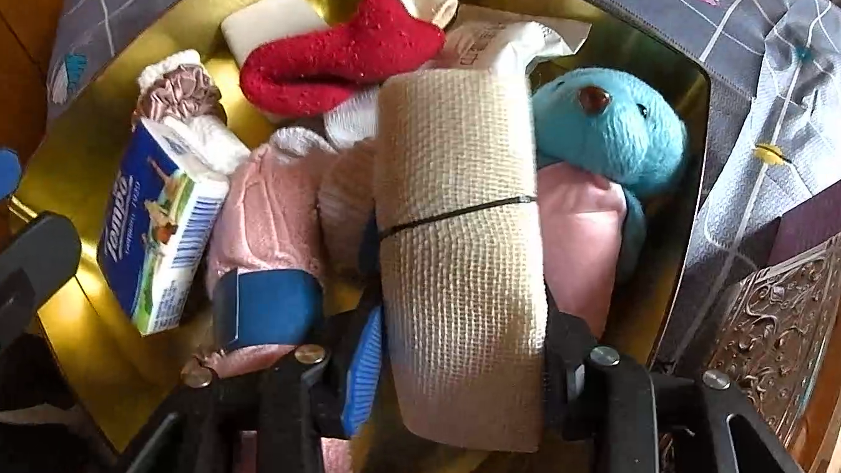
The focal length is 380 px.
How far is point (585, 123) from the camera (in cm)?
12.3
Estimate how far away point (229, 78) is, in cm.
20.1
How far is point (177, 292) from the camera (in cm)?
11.6
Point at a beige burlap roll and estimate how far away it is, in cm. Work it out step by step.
Location: (462, 281)
Endpoints: (382, 268), (541, 255)
Size in the image = sqrt((541 - 382)^2 + (268 - 255)^2) = 160 px
True size ≈ 4.2 cm
Depth = focal length * true size / size in the image = 380 * 4.2 / 160 = 10.0 cm
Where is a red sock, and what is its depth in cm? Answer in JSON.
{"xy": [303, 75], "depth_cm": 15.0}
